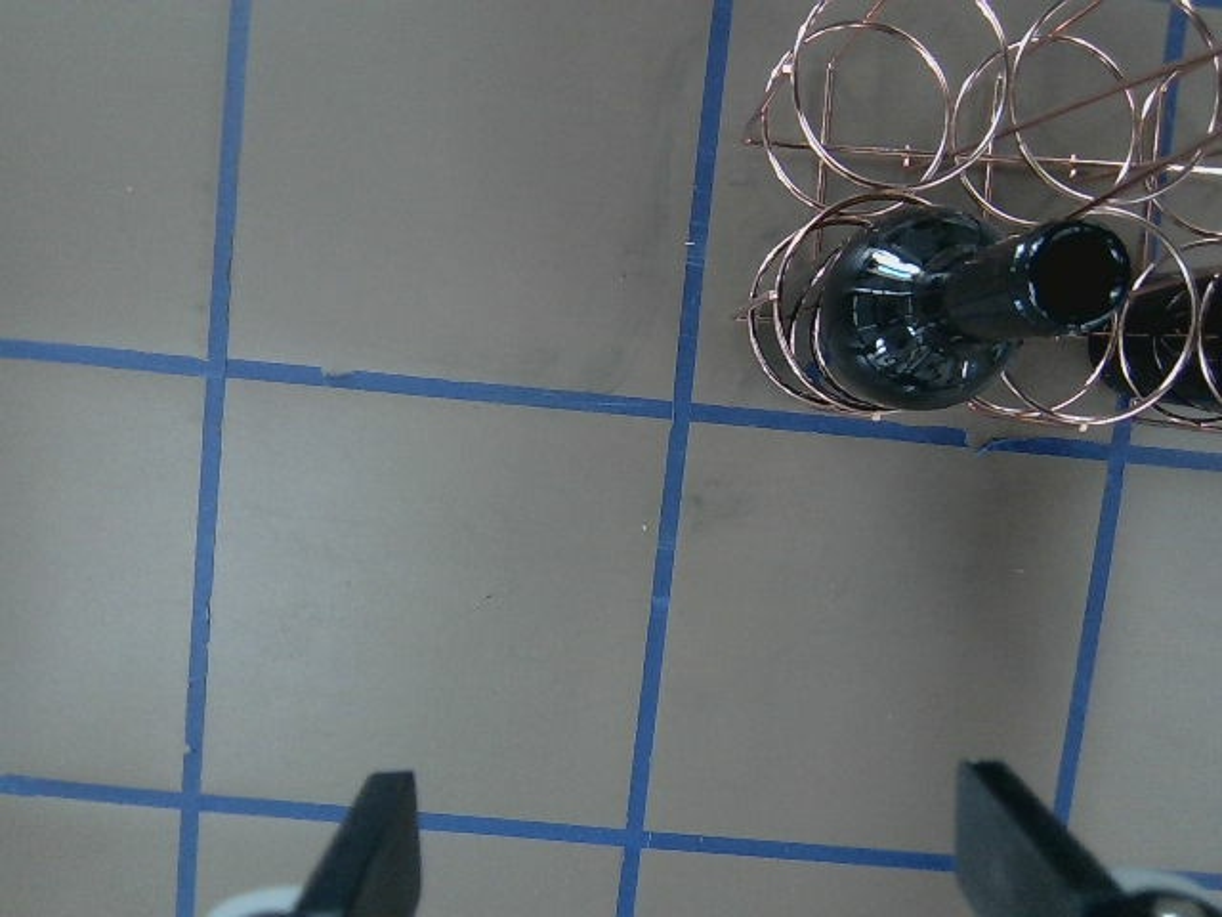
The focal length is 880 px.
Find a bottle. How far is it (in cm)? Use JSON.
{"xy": [927, 300], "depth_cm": 28.1}
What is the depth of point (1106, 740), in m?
0.490
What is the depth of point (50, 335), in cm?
45.8
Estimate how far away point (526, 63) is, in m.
0.449
